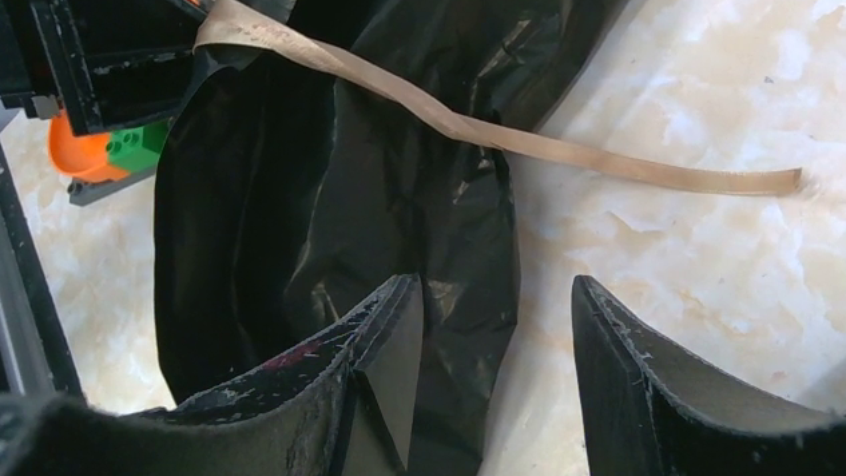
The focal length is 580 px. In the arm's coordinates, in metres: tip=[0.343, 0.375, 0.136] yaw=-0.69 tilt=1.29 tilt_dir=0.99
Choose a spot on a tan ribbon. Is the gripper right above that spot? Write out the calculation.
Tan ribbon: at (238, 27)
Going straight down, the gripper lands at: (593, 354)
Offset right in the picture ≈ -0.091 m
Offset up in the picture ≈ 0.097 m
Picture right, in the arm's axes = (cos(yaw), sin(yaw)) = (cos(-0.69), sin(-0.69)) = (0.771, -0.637)
Picture up, in the arm's axes = (-sin(yaw), cos(yaw)) = (0.637, 0.771)
Move = offset right × picture right + offset up × picture up = -0.091 × (0.771, -0.637) + 0.097 × (0.637, 0.771) = (-0.008, 0.133) m
Target = tip + move = (0.343, 0.375) + (-0.008, 0.133) = (0.335, 0.508) m
Length of the move = √((-0.008)² + 0.133²) = 0.133 m
Lined up (within 0.02 m)? 0.133 ≥ 0.02, so no
